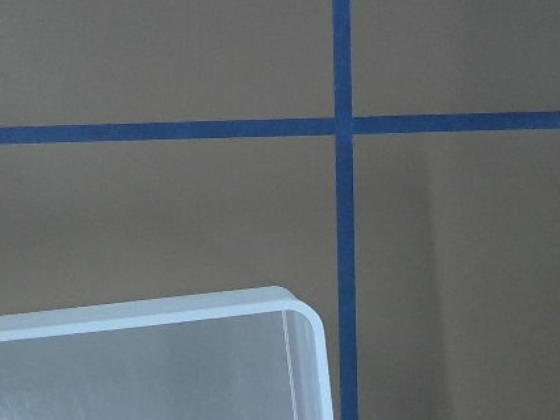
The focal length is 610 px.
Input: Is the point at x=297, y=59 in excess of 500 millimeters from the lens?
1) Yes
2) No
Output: 2
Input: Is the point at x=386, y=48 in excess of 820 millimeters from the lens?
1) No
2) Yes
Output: 1
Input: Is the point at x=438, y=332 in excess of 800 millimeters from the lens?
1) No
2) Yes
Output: 1
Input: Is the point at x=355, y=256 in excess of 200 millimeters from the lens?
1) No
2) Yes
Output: 2
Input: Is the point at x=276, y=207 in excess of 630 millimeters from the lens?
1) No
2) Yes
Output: 1
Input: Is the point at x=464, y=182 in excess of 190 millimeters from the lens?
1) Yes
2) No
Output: 1
